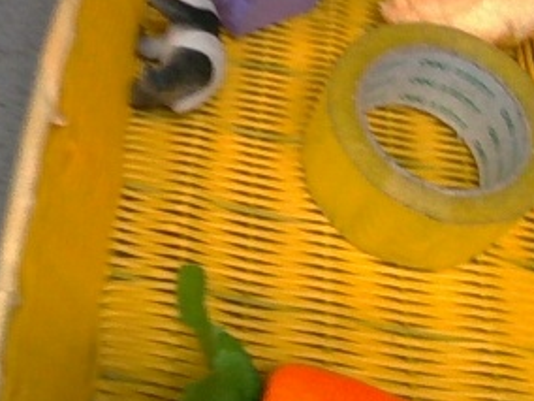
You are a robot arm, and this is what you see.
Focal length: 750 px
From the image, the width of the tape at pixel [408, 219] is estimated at 11.8 cm.
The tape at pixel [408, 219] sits 31.6 cm from the camera.
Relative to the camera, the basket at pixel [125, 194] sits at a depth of 35.1 cm.
